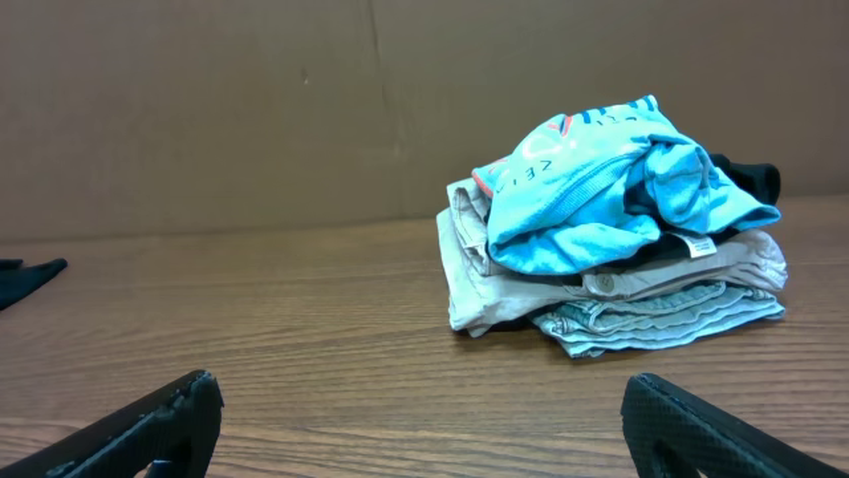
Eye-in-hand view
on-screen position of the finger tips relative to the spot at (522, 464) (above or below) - above
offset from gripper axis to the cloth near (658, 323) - 7.5 inches to the right, then 5.3 inches down
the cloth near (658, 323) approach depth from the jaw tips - 8.4 inches
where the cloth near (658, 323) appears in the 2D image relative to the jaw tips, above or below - above
